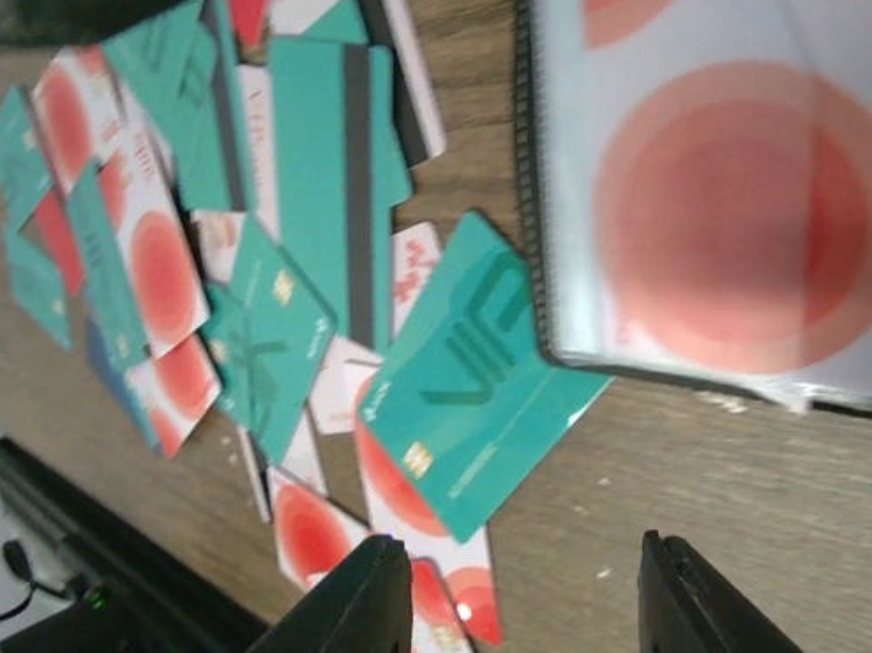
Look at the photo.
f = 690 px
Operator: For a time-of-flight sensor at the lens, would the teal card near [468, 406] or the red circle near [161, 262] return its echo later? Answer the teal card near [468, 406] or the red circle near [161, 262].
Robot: The red circle
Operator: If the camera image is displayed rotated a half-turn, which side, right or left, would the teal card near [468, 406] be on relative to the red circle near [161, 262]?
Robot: Left
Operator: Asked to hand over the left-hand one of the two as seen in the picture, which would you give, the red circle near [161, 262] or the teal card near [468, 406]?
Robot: The red circle
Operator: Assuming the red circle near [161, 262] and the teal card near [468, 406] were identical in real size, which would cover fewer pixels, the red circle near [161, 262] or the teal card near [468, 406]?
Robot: The red circle
